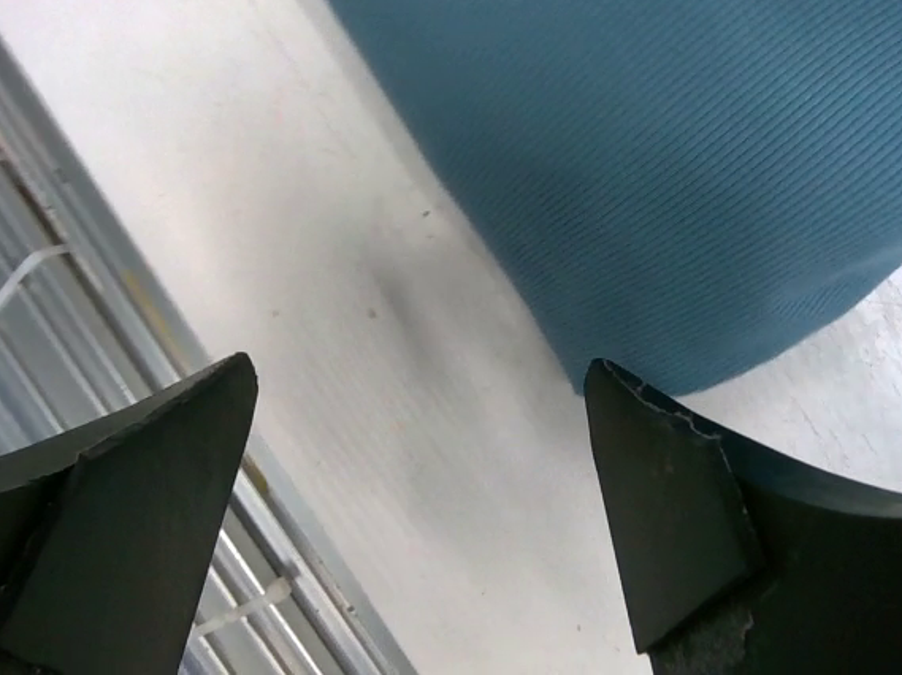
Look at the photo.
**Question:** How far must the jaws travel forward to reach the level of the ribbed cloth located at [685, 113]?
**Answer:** 4.3 centimetres

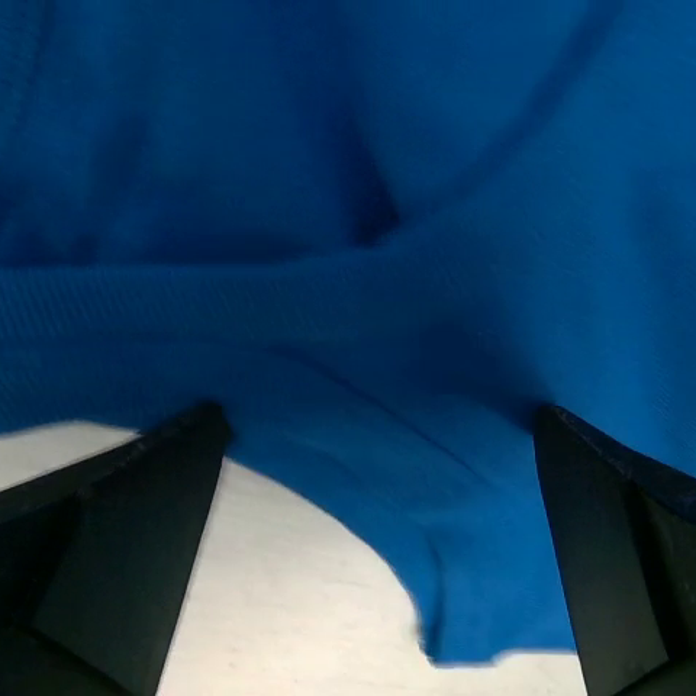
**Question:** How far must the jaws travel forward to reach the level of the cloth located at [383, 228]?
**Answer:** 2.4 centimetres

